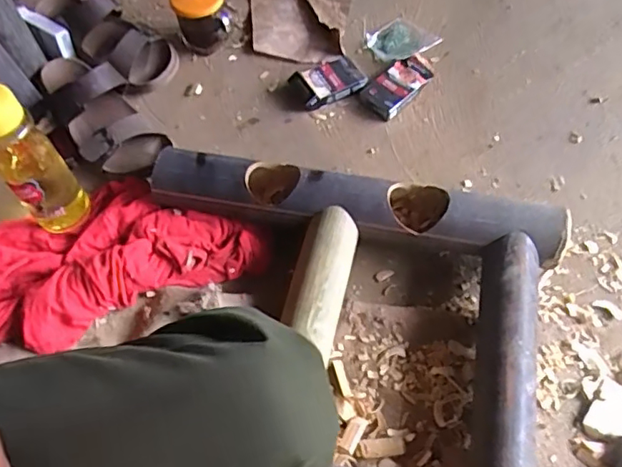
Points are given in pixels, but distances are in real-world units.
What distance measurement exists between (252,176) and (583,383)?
457 millimetres

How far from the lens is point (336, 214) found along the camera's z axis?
63.5cm

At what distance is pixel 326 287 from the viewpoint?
1.971ft

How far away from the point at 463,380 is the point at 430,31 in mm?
557

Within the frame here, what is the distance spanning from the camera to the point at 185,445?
29.4 cm

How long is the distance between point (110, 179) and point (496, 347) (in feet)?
1.72

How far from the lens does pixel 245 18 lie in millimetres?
890

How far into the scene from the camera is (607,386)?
23.68 inches

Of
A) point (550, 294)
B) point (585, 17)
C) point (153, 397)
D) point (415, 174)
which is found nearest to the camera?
point (153, 397)

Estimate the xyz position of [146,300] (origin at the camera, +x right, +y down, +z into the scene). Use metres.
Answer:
(-0.199, 0.081, 0.665)

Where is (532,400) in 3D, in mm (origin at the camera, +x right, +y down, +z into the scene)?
(219, 165, 538)

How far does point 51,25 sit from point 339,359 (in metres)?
0.63

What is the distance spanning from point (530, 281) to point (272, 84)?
468 millimetres

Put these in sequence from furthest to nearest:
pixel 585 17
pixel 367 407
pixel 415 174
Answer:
pixel 585 17
pixel 415 174
pixel 367 407

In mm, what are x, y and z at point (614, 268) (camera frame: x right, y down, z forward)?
(380, 44, 680)

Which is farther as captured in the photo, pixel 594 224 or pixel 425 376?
pixel 594 224

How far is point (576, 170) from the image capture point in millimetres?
758

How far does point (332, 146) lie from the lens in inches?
30.79

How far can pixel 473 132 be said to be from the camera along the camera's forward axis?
30.87 inches

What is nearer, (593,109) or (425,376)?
(425,376)

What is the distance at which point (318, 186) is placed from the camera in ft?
2.13

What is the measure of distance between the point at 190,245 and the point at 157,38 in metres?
0.35
